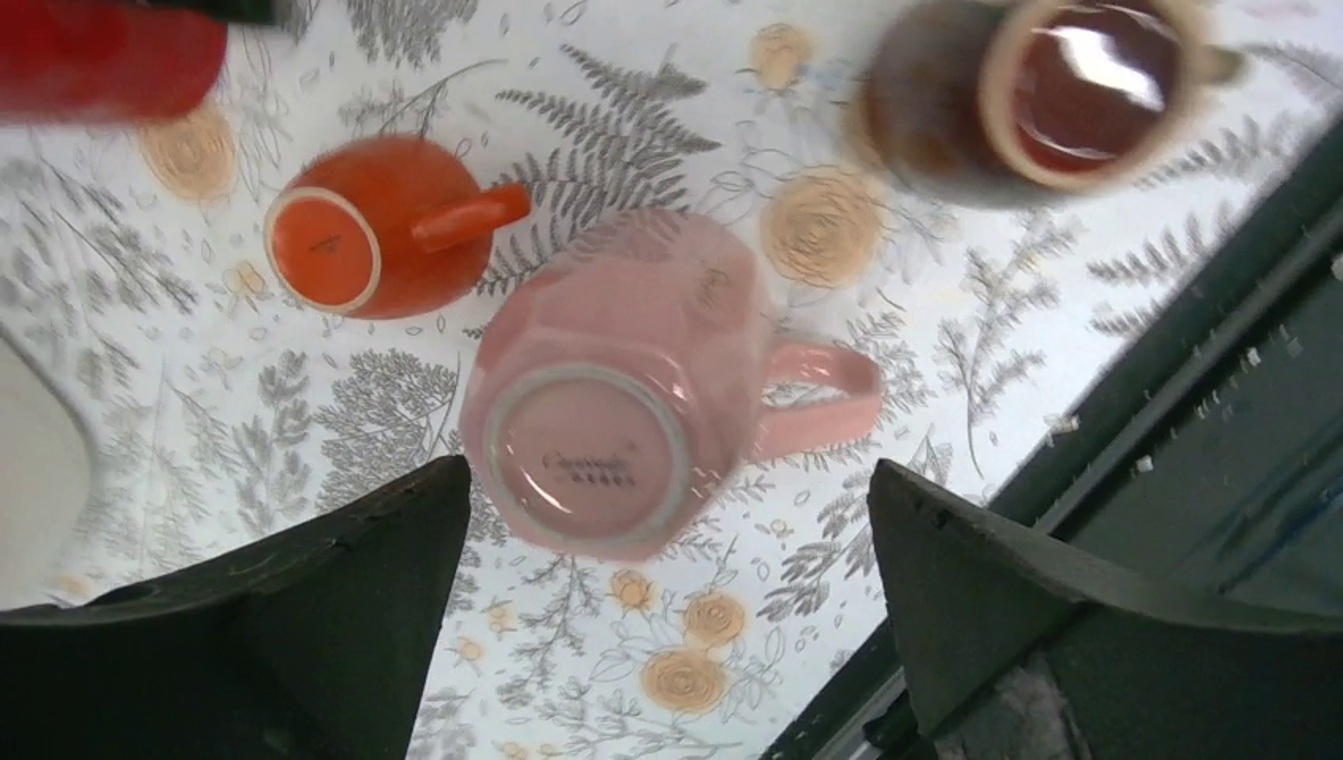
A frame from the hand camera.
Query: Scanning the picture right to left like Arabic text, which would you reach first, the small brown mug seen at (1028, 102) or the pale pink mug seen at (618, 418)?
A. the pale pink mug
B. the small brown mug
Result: B
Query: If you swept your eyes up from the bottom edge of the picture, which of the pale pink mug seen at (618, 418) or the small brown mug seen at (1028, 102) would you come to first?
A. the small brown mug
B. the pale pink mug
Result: B
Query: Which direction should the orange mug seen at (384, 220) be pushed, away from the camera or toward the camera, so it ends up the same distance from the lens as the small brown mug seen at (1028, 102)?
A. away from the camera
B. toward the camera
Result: B
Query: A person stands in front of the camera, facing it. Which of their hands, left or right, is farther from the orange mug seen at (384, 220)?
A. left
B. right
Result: A
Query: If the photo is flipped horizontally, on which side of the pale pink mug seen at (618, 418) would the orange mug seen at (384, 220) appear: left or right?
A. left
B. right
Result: B
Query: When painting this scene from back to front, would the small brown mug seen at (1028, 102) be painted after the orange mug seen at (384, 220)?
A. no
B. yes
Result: B
